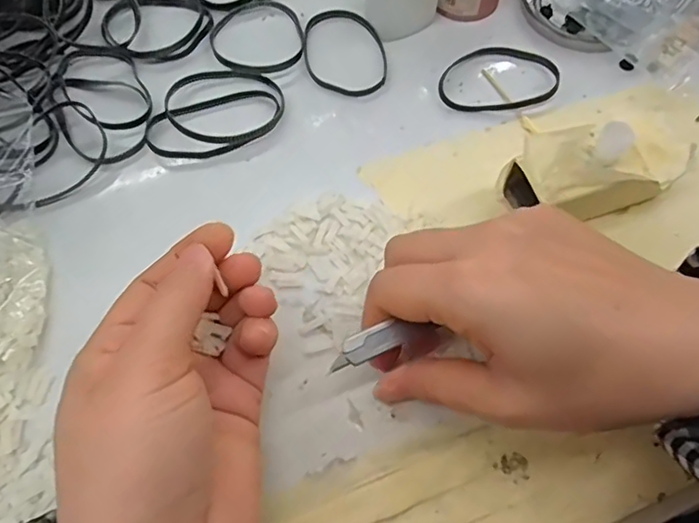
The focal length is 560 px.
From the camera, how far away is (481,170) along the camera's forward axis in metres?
0.300

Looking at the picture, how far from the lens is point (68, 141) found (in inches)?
11.88

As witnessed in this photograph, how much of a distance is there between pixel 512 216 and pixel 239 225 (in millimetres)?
136

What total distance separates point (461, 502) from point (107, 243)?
0.201 m

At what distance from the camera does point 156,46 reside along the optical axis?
1.080 feet

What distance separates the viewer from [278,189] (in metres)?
0.289

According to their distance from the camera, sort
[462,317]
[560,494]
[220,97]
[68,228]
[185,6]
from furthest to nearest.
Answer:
[185,6], [220,97], [68,228], [560,494], [462,317]

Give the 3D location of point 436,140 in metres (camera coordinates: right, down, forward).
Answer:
(0.048, -0.067, 0.309)

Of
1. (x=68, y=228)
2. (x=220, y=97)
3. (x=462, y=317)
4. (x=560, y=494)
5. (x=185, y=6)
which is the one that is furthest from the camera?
(x=185, y=6)

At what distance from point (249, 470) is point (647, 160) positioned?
0.727 ft

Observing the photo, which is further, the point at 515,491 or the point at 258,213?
the point at 258,213

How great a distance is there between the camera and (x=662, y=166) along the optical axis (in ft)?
0.848

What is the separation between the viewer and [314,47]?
33.4 cm

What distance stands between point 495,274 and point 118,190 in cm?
19.8

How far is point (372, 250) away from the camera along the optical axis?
26.9 centimetres

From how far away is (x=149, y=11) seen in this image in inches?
13.62

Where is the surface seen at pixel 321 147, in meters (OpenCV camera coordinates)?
(-0.015, -0.062, 0.302)

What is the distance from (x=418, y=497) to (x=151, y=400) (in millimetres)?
117

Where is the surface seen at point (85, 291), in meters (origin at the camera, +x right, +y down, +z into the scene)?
(-0.124, 0.014, 0.261)

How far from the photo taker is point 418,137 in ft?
1.013

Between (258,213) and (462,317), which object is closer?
(462,317)

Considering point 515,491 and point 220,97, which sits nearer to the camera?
point 515,491

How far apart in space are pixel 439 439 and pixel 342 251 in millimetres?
96
